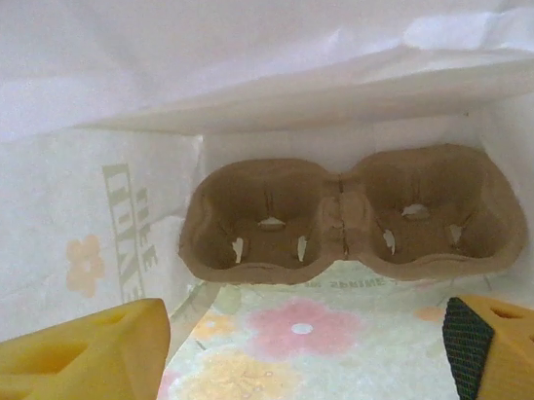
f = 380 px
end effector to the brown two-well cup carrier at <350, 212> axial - 145 millimetres.
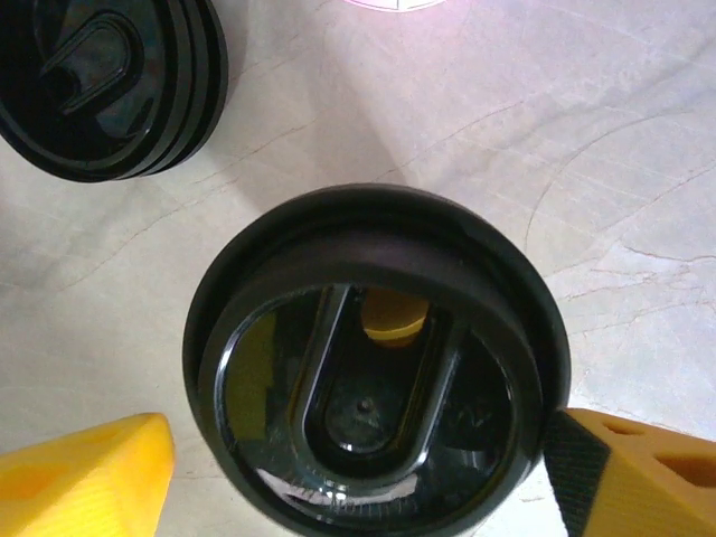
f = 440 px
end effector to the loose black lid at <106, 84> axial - 112 millimetres.
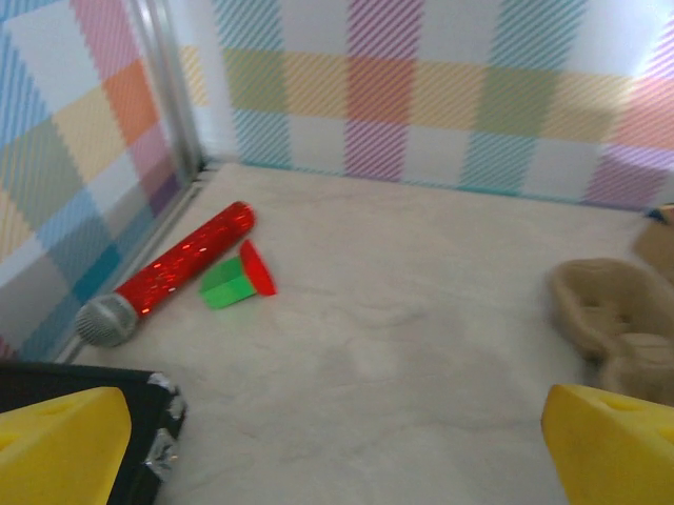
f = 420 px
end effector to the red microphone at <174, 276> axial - 314 millimetres.
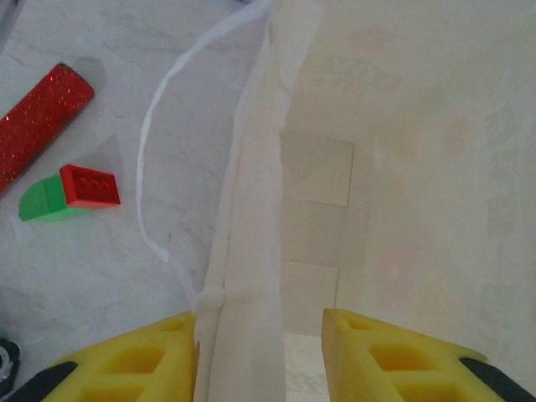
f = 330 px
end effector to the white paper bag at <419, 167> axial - 160 millimetres.
